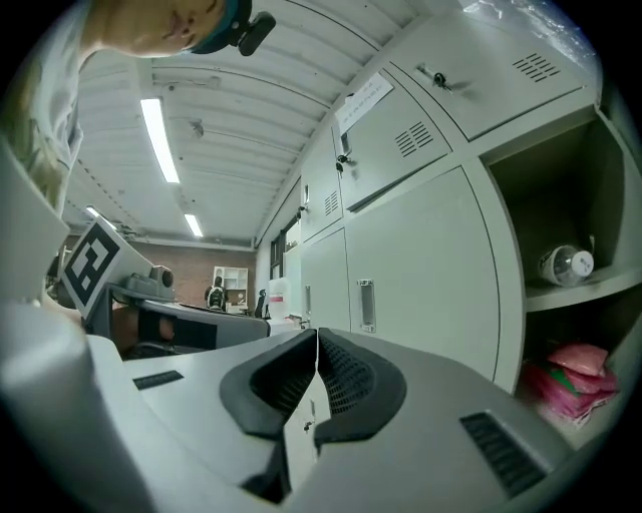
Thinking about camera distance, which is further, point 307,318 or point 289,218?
point 289,218

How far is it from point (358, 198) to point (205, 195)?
315.6 cm

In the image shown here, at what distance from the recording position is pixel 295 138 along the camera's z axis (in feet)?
5.153

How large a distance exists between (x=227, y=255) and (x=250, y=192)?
249.4 centimetres

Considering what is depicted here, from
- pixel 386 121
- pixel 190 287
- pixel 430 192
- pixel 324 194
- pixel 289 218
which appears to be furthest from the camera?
pixel 190 287

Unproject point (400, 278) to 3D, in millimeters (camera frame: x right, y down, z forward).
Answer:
(144, 43, 246)

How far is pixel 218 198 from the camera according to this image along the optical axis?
253.4 centimetres

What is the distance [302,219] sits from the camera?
66.6cm

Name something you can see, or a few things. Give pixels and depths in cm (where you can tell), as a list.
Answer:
- pink bag [572,366]
- bottle [566,266]
- handle [366,305]: 29.9 cm

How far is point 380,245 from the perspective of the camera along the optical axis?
0.292 m

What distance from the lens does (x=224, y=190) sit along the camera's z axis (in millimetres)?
2347

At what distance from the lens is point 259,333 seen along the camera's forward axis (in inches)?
4.43

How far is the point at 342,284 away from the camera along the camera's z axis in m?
0.390

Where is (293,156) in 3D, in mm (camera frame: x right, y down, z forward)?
(-346, -1321, 1847)

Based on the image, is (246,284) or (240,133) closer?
(240,133)

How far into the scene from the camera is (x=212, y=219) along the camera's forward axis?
3260 millimetres

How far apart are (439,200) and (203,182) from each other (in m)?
3.011

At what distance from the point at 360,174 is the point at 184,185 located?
307.9 centimetres
